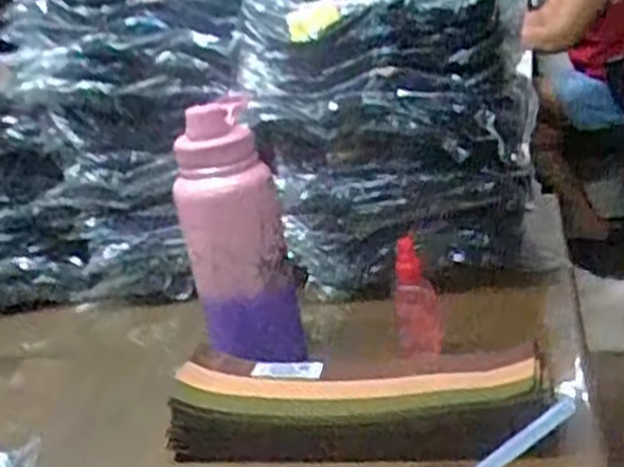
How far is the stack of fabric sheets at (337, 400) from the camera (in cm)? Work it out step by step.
Edges: (170, 403), (548, 400)
True size ≈ 30.4 cm
Size in pixels = sqrt((548 - 170)^2 + (403 - 400)^2) = 378 px
Focal length ≈ 840 px
Depth = focal length * true size / size in pixels = 840 * 30.4 / 378 = 67.6 cm
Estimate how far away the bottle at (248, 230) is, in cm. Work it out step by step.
Edges: (205, 104), (261, 361)
True size ≈ 24.7 cm
Size in pixels = sqrt((261 - 205)^2 + (361 - 104)^2) = 263 px
Depth = focal length * true size / size in pixels = 840 * 24.7 / 263 = 78.9 cm
